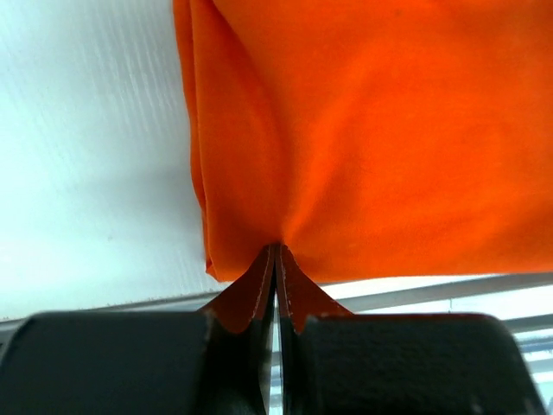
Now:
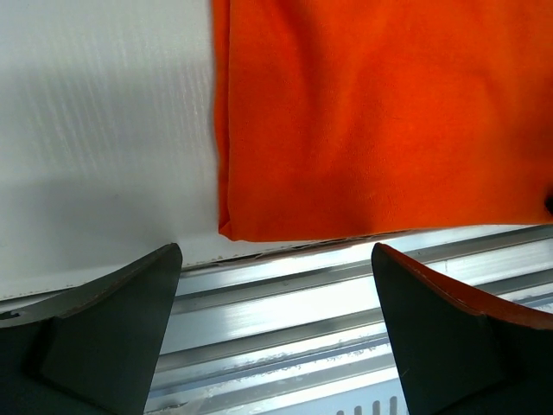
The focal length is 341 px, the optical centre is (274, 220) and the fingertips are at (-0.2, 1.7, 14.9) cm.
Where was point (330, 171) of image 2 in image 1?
[308, 223]
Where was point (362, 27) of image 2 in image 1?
[338, 80]
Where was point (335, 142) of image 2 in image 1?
[312, 195]
